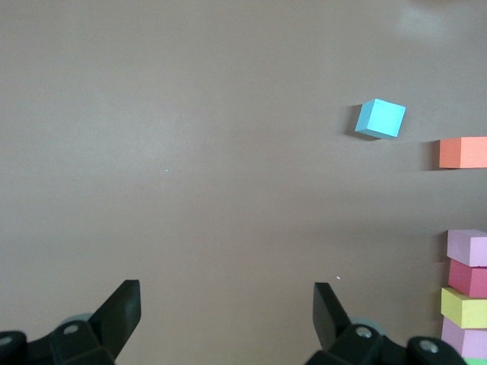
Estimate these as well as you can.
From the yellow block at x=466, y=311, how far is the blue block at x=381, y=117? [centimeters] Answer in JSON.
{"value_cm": 42.1}
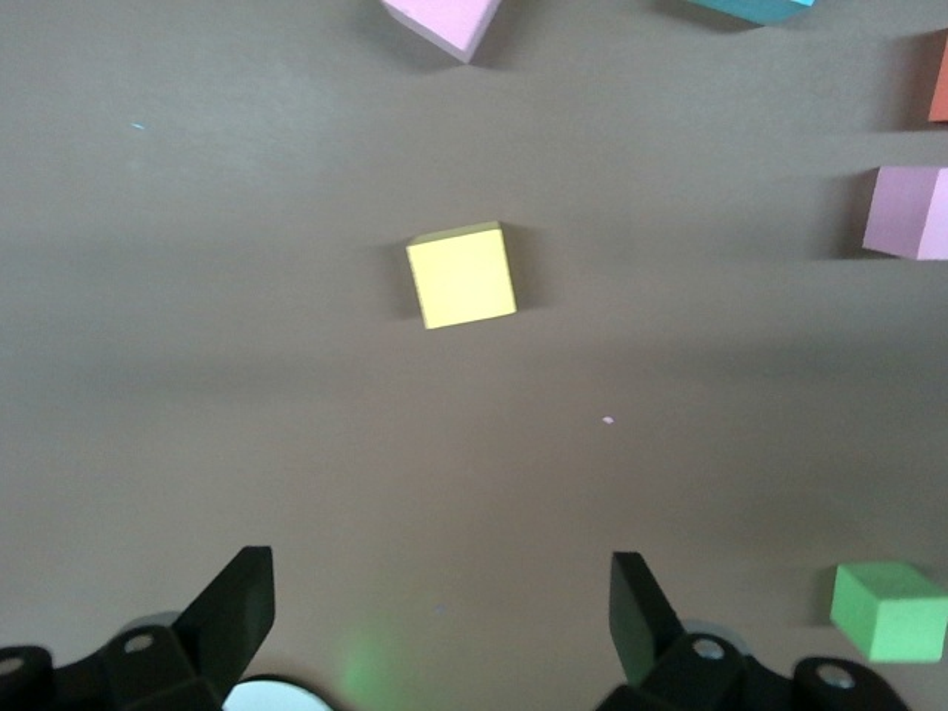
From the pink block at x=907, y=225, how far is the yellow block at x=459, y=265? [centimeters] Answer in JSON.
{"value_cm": 31.2}
